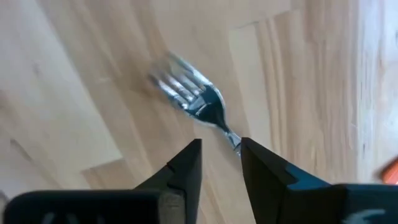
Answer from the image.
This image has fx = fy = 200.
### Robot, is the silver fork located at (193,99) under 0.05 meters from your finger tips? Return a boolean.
True

